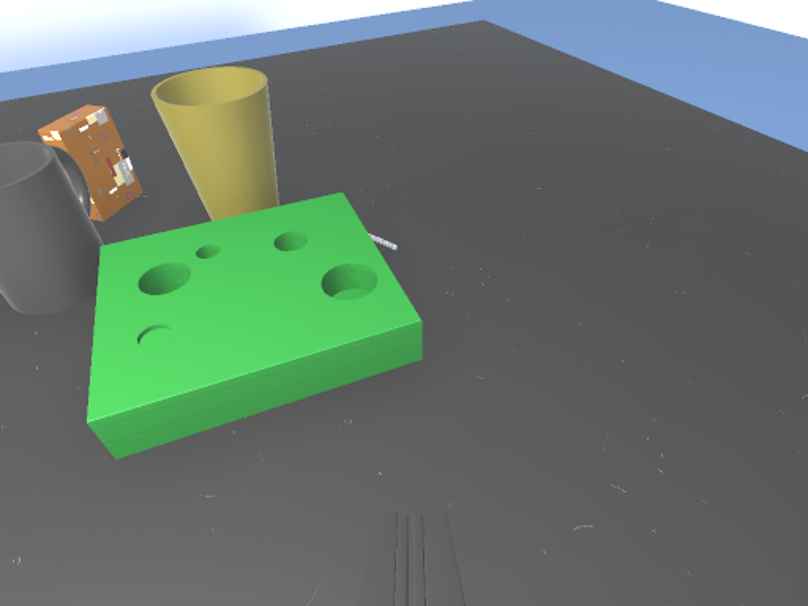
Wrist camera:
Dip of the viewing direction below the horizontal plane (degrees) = 43
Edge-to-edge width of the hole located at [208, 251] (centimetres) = 1.5
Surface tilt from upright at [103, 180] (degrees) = 0
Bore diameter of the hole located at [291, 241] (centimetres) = 2.3
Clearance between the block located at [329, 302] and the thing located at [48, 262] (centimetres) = 0.8
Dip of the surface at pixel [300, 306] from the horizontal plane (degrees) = 0
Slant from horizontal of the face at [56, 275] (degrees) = 90
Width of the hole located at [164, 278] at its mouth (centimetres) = 3.1
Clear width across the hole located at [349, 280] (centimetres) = 3.4
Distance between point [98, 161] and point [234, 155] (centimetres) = 13.8
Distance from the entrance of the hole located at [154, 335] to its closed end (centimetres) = 0.3
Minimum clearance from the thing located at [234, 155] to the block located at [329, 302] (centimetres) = 1.9
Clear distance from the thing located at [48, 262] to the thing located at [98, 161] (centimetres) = 0.6
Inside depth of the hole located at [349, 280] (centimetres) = 2.1
